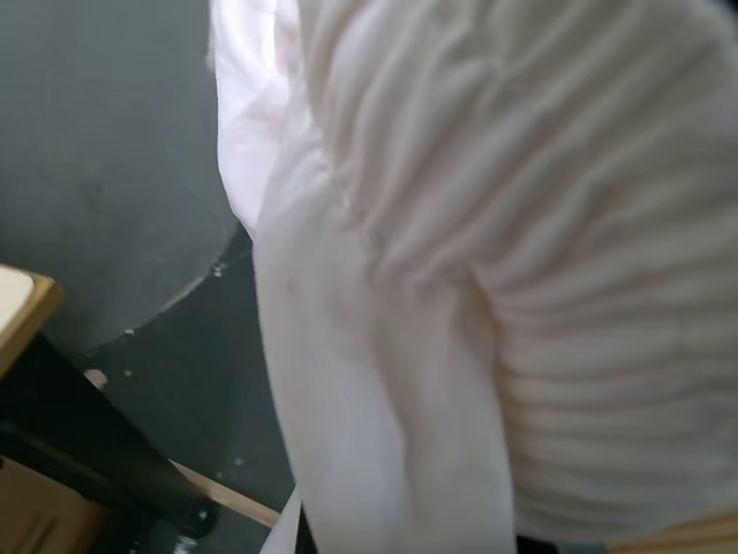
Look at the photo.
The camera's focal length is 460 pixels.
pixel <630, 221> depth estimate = 103 millimeters.
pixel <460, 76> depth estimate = 103 millimeters.
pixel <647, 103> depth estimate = 99 millimeters.
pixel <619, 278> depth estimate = 104 millimeters.
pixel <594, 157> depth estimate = 102 millimeters.
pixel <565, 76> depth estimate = 100 millimeters.
